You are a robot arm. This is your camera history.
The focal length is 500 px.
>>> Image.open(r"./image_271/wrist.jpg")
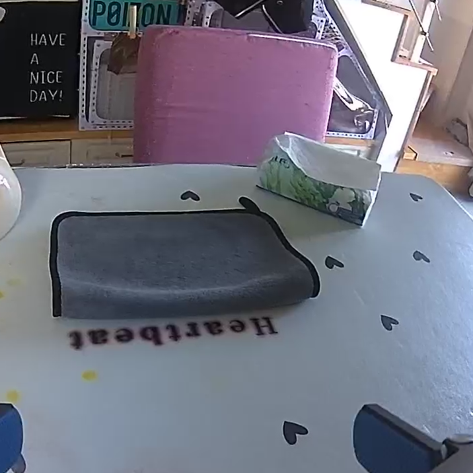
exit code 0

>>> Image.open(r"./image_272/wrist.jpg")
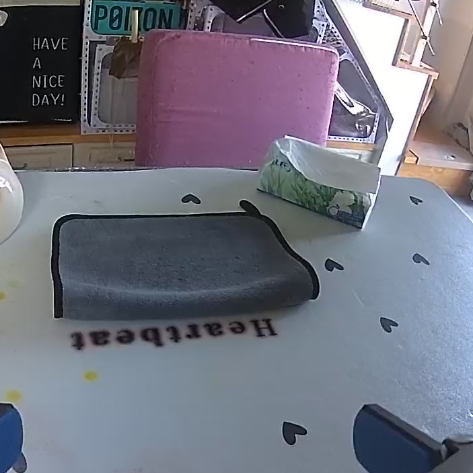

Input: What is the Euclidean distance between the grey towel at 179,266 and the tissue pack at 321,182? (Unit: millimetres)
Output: 257 millimeters.
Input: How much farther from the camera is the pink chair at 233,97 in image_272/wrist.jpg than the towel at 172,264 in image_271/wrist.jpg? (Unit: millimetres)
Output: 1111 millimeters.
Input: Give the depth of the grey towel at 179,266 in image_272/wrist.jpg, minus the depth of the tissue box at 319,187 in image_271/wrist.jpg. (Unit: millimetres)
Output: -112 millimeters.
